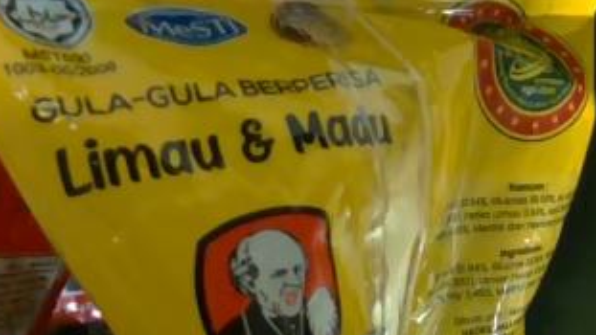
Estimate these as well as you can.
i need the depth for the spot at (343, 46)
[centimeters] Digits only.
8.0

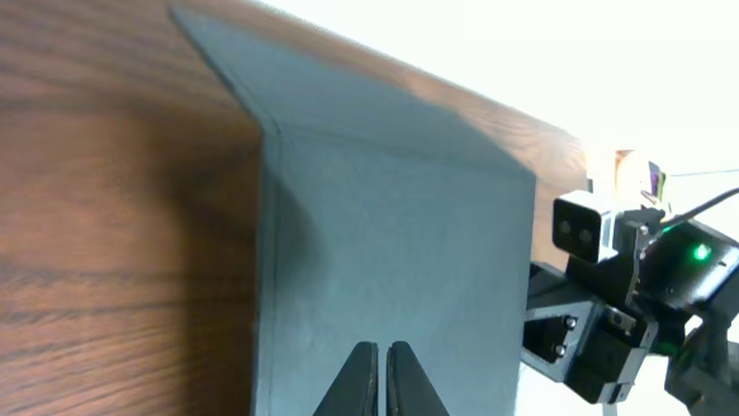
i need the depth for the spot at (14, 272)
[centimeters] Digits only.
14.7

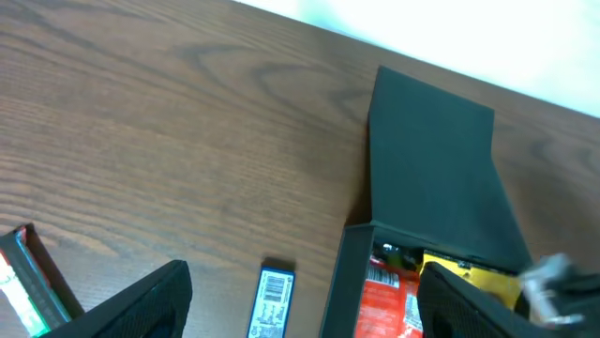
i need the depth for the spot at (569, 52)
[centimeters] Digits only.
42.3

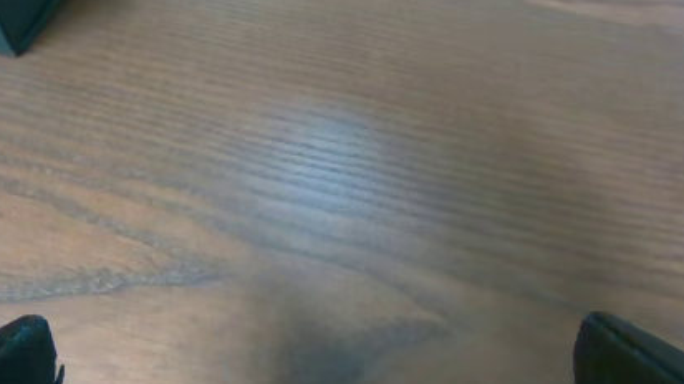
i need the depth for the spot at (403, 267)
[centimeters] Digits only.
20.2

